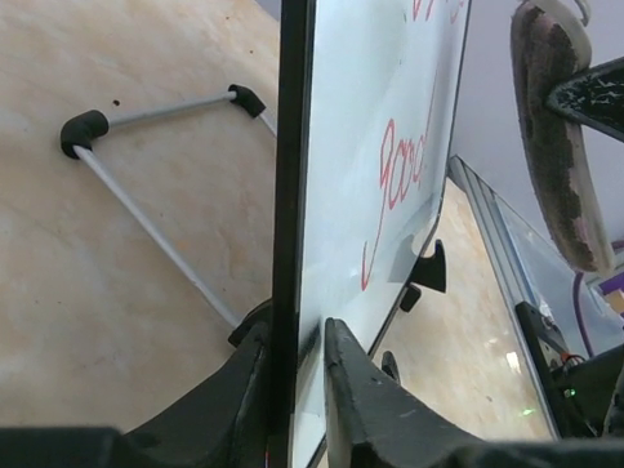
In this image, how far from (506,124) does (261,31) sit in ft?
1.102

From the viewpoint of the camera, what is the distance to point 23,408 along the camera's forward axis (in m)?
0.147

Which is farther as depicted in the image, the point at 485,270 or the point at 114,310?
the point at 485,270

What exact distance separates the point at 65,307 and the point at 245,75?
23.5 centimetres

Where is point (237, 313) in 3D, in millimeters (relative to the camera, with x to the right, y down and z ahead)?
(-31, 34, 233)

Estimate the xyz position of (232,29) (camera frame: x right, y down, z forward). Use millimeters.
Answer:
(-56, -144, 396)

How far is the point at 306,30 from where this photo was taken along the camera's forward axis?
0.328 ft

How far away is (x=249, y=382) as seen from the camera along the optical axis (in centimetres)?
9.9

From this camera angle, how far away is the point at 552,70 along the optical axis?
0.877ft

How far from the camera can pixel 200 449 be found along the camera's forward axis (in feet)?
0.217

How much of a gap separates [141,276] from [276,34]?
309mm

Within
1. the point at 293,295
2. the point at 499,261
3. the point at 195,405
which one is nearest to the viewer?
the point at 195,405

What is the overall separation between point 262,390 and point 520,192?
66.7 cm

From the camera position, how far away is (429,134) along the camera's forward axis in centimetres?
27.2

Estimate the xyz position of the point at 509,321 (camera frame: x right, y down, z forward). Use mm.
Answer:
(172, 77, 485)

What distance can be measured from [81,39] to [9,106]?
71 mm

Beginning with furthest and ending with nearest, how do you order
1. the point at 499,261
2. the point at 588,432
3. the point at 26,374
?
1. the point at 499,261
2. the point at 588,432
3. the point at 26,374

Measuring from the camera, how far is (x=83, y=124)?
8.67 inches

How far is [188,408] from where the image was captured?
86mm

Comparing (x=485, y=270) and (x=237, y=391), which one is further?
(x=485, y=270)

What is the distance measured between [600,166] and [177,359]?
64.6 centimetres

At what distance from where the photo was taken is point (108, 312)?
0.185m

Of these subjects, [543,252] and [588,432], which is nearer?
[588,432]
